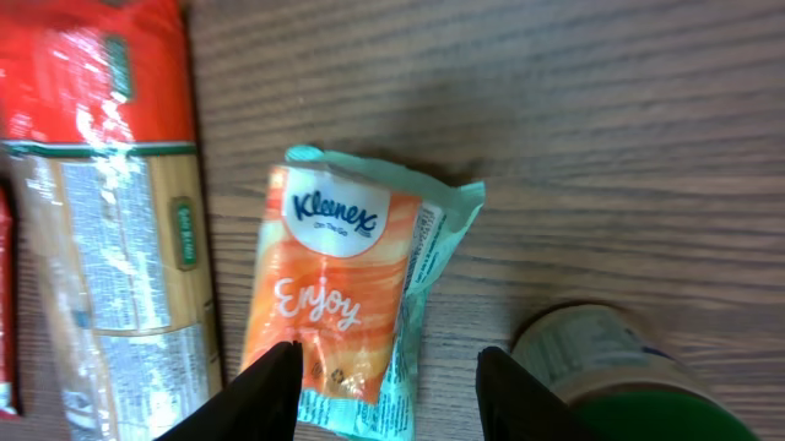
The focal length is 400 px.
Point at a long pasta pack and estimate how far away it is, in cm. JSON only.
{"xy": [96, 123], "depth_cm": 15.4}
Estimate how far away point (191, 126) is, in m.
0.178
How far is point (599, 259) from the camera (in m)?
0.166
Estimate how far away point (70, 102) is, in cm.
15.2
